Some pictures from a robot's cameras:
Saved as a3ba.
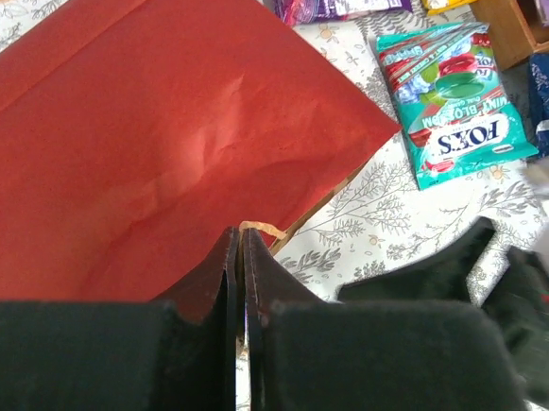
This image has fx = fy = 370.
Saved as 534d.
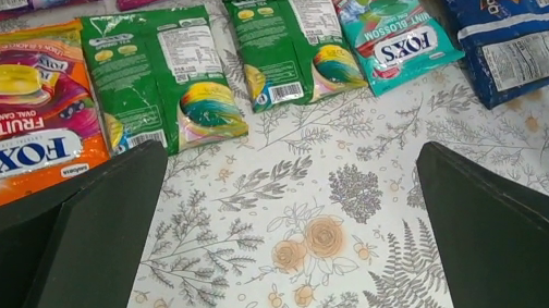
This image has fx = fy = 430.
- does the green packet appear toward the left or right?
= left
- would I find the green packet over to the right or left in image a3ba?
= right
